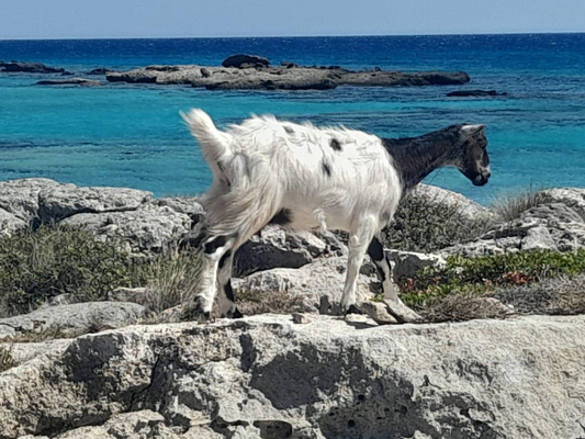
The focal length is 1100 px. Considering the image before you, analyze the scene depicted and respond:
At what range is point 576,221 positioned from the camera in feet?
52.3

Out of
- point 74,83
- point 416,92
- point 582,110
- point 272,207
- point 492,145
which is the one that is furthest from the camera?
point 74,83

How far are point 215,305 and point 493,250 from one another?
5.24 meters

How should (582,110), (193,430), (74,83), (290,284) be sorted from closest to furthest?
1. (193,430)
2. (290,284)
3. (582,110)
4. (74,83)

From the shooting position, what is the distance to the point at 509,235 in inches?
551

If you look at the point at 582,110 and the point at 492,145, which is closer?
the point at 492,145

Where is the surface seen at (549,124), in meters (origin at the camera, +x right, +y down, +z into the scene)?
(10.22, -3.78, 43.51)

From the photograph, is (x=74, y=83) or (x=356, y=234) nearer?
(x=356, y=234)

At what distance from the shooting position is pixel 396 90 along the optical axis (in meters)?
62.7

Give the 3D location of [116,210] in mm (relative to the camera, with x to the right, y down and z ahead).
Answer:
(-2823, -150, 17728)

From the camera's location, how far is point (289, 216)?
807 centimetres

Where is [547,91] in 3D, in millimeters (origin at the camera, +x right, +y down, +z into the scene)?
(14087, -7076, 60464)

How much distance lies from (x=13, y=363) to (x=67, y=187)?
10695 mm

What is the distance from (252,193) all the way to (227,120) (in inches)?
1513

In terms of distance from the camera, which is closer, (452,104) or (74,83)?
(452,104)

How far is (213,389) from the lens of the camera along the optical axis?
21.7ft

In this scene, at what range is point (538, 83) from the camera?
67.1 m

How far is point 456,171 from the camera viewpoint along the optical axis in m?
29.3

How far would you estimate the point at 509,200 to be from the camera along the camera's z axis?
18389 millimetres

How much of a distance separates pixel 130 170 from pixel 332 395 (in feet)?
90.4

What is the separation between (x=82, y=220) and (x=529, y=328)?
10.9 m

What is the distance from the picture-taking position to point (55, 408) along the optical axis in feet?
22.6

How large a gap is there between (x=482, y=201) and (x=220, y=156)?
1858 centimetres
